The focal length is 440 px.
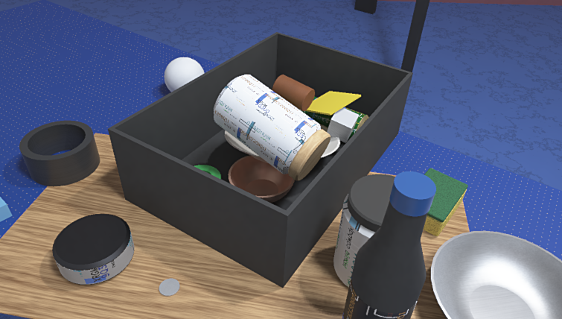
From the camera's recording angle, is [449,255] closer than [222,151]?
Yes

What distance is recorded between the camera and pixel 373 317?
372 millimetres

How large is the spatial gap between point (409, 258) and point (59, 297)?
38.7cm

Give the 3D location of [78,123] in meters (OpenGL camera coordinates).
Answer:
(-0.307, 0.055, -0.673)

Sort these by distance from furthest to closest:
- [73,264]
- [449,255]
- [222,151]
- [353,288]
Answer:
[222,151] → [449,255] → [73,264] → [353,288]

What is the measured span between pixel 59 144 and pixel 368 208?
0.498 meters

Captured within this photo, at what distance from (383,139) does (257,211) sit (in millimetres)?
302

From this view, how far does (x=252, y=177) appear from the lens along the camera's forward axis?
2.126ft

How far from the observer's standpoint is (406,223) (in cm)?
31.9

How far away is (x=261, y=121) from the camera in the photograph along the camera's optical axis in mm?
520

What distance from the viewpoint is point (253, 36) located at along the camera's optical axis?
2869 millimetres

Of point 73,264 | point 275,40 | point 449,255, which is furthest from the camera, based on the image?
point 275,40

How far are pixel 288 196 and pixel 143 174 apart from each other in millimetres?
201

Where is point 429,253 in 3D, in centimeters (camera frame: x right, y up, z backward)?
(19.1, -12.0, -56.1)

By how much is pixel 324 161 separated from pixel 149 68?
45.2 centimetres

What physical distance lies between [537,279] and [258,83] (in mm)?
410

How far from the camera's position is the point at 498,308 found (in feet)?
1.627

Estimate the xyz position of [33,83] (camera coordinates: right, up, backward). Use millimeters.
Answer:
(-475, 146, -854)

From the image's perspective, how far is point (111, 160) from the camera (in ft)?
2.237

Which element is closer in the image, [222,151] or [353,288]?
[353,288]

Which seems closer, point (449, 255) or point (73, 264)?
point (73, 264)

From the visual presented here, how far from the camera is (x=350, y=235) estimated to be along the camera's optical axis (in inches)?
18.37

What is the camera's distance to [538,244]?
0.581 m
